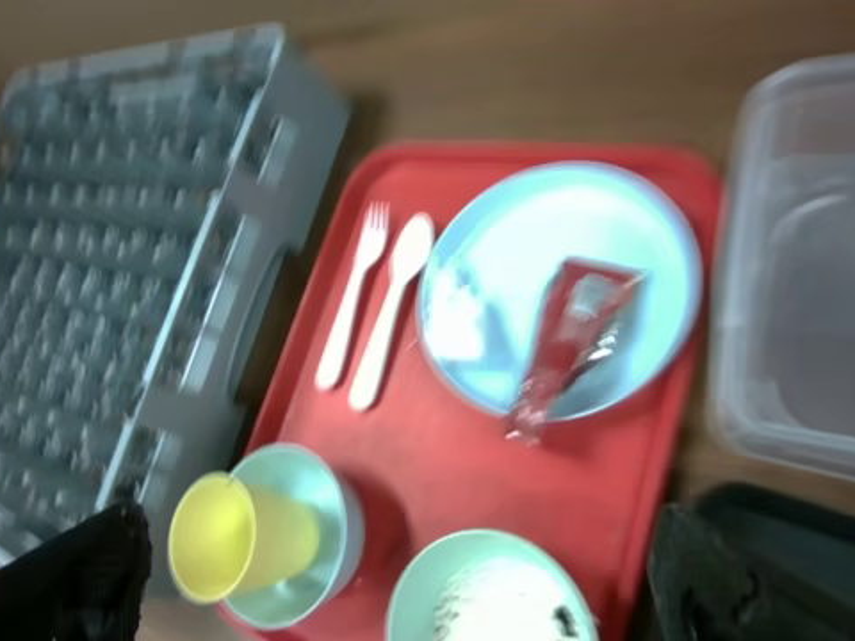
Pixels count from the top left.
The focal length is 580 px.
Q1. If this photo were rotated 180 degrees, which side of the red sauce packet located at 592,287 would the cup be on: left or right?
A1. Right

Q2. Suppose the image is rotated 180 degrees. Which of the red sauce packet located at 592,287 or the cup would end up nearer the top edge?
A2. The cup

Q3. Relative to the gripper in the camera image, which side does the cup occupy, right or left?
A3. Left

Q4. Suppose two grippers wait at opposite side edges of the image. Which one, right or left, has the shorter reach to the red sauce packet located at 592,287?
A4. Right

